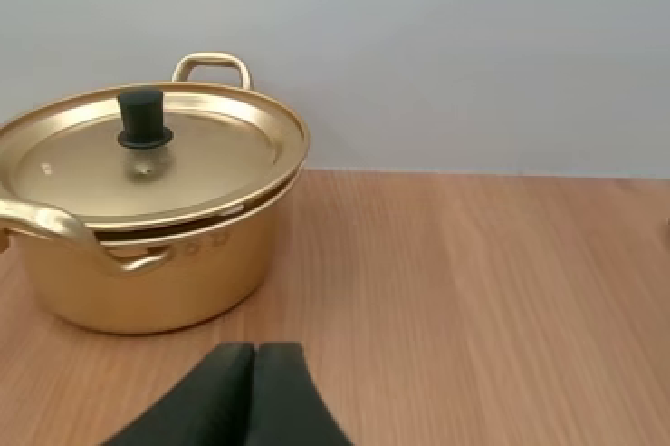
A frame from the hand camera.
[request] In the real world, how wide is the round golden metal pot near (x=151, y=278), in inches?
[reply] about 5.7 inches
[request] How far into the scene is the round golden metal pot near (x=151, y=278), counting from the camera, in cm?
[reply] about 32.1 centimetres
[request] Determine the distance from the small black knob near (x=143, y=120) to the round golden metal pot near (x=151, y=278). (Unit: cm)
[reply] about 7.9 centimetres
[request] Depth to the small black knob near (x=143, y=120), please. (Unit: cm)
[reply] about 34.6 centimetres
